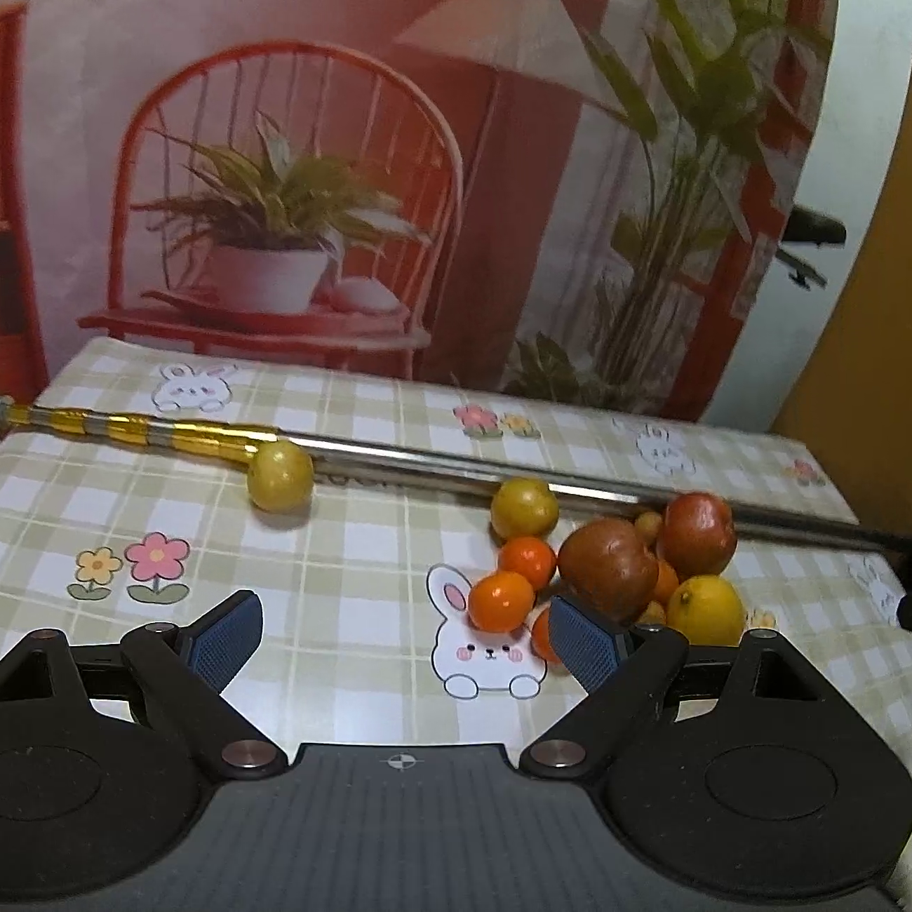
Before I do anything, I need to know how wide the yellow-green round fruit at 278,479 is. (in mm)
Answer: About 44 millimetres.
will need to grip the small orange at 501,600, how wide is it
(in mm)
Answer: About 39 millimetres.
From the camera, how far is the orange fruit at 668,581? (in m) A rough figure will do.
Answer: About 0.32 metres.
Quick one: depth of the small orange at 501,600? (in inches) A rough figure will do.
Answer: About 12 inches.
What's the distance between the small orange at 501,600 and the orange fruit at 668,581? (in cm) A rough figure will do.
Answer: About 13 centimetres.
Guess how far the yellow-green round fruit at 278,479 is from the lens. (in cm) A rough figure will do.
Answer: About 33 centimetres.
